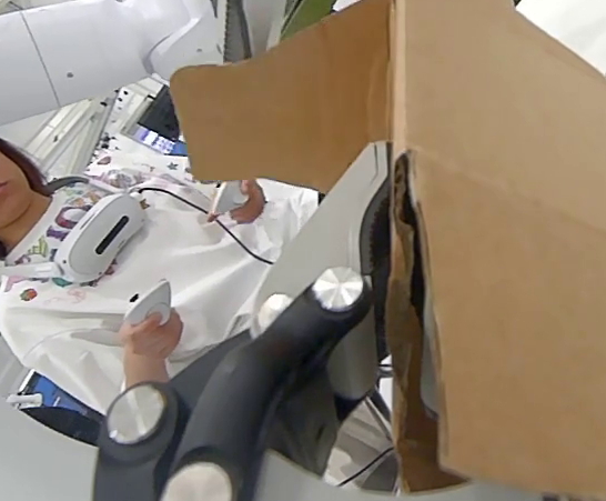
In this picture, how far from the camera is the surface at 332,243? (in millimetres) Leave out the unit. 100
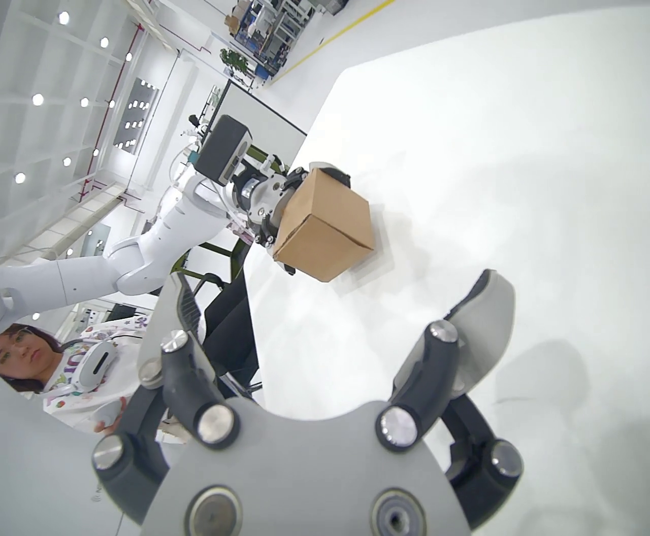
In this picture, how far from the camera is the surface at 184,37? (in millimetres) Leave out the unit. 4572
